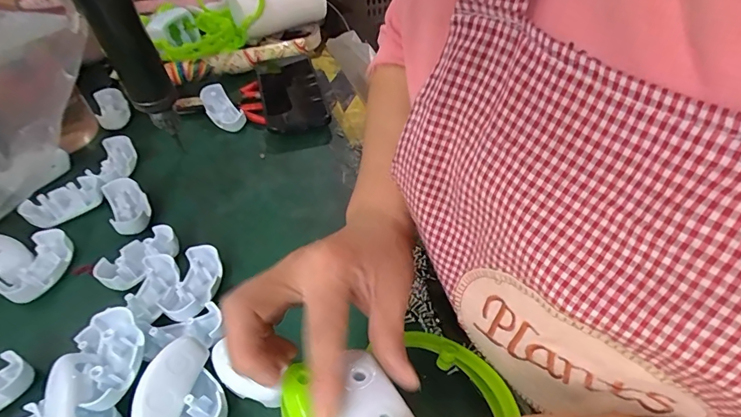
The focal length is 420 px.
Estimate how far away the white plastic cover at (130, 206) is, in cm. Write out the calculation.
Endpoints: (121, 178), (135, 234)
Real size ~ 5.7 cm
Size in pixels = sqrt((135 - 121)**2 + (234 - 178)**2) = 58 px
Depth = focal length * real size / size in pixels = 420 * 5.7 / 58 = 41.3 cm
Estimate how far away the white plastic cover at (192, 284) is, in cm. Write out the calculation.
Endpoints: (214, 247), (174, 321)
Real size ~ 7.0 cm
Size in pixels = sqrt((214 - 174)**2 + (321 - 247)**2) = 84 px
Depth = focal length * real size / size in pixels = 420 * 7.0 / 84 = 35.0 cm
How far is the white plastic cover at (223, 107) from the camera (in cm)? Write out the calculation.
Endpoints: (204, 87), (239, 131)
Real size ~ 7.0 cm
Size in pixels = sqrt((239 - 204)**2 + (131 - 87)**2) = 56 px
Depth = focal length * real size / size in pixels = 420 * 7.0 / 56 = 52.5 cm
